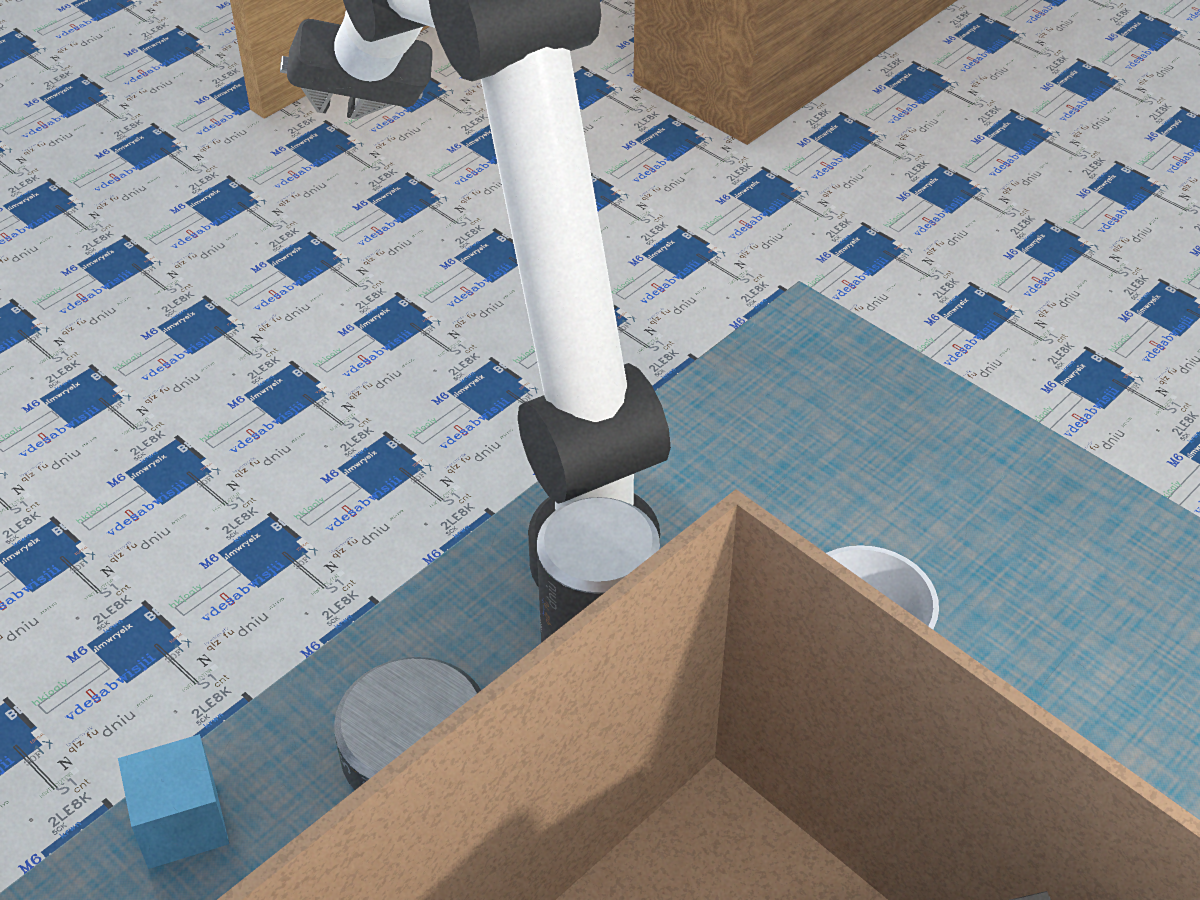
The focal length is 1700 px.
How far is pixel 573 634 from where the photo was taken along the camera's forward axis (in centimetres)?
74.5

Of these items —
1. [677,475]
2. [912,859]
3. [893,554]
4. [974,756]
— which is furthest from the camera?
[677,475]

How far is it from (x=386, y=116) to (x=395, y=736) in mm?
1615

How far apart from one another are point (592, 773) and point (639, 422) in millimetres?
204

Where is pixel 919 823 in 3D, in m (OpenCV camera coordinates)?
(0.156, 0.182, 0.830)

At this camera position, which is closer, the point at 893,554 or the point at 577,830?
the point at 577,830

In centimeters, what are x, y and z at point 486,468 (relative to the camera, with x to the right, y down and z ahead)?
(-13.0, 2.1, 194.9)

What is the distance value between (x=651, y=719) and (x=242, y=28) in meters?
1.679

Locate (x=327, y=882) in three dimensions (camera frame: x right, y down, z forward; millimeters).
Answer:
(-112, 178, 702)

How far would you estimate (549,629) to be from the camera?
3.072ft

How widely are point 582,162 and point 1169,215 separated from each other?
158.6 centimetres

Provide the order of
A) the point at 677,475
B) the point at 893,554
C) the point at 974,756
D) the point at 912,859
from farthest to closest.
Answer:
the point at 677,475 > the point at 893,554 > the point at 912,859 > the point at 974,756

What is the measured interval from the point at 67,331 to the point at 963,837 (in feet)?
5.172

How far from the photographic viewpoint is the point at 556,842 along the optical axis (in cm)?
85.5

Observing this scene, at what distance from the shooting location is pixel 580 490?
3.104 feet

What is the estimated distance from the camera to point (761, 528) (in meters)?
0.791

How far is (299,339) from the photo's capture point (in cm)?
209.4

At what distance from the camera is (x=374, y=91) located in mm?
1140

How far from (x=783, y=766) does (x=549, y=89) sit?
1.220 ft

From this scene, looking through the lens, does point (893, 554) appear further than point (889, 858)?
Yes

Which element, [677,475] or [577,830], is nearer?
[577,830]

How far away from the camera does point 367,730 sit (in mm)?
930

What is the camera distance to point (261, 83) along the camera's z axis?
235.5 centimetres
